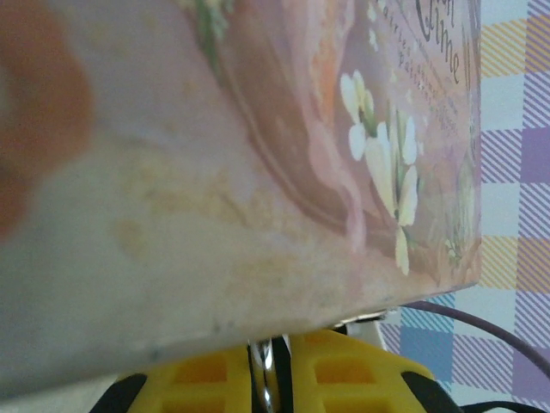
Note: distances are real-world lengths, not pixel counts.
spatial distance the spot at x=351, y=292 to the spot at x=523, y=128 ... 62.6 centimeters.
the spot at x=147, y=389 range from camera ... 5.7 centimeters.
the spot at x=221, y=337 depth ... 5.0 centimeters.
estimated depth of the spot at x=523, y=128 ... 53.9 centimeters.
